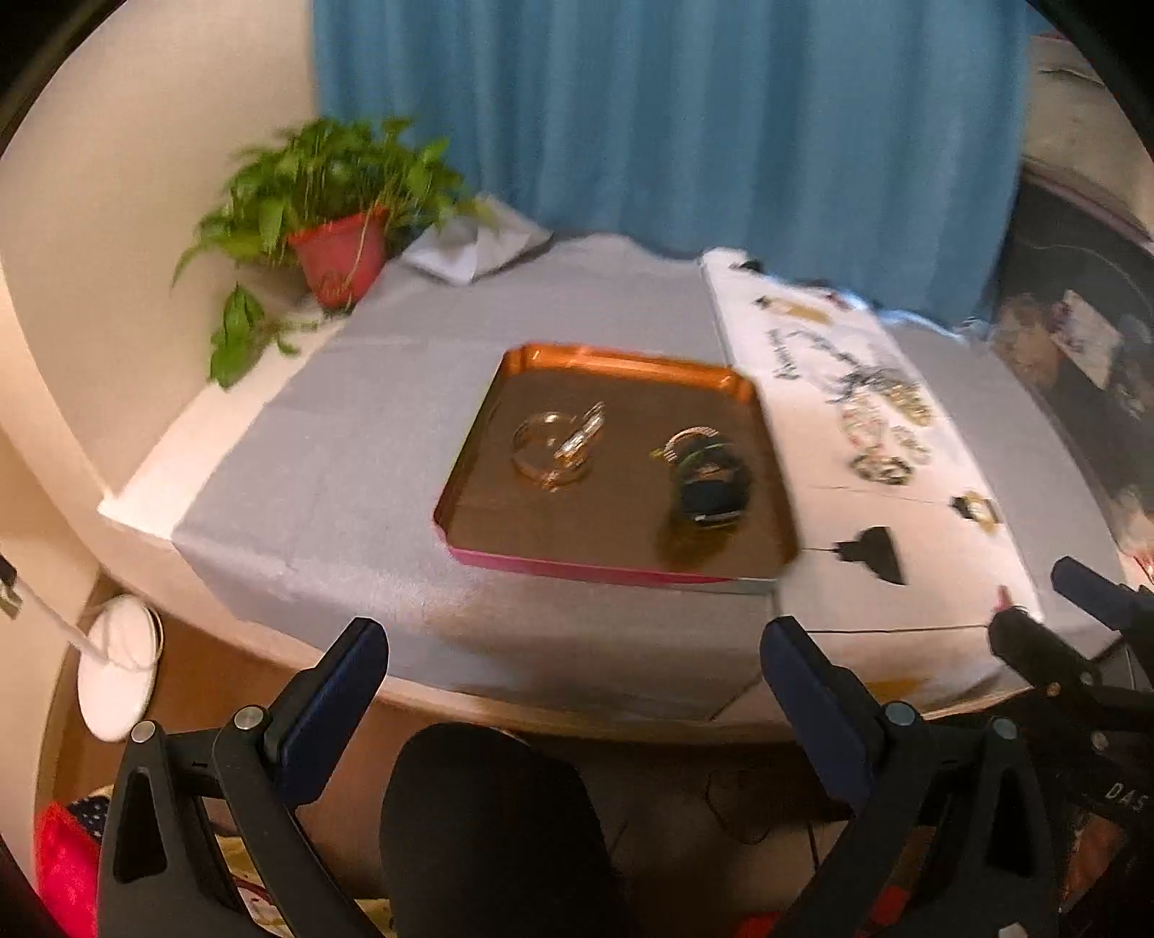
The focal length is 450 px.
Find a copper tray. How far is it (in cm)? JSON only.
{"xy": [547, 360], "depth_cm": 43.9}
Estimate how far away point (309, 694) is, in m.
0.072
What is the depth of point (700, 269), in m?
0.656
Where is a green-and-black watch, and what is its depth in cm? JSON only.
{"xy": [711, 487], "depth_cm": 30.1}
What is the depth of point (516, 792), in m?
0.210
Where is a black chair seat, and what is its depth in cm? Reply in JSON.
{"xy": [490, 823], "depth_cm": 18.6}
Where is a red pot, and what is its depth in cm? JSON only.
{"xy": [338, 252], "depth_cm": 46.6}
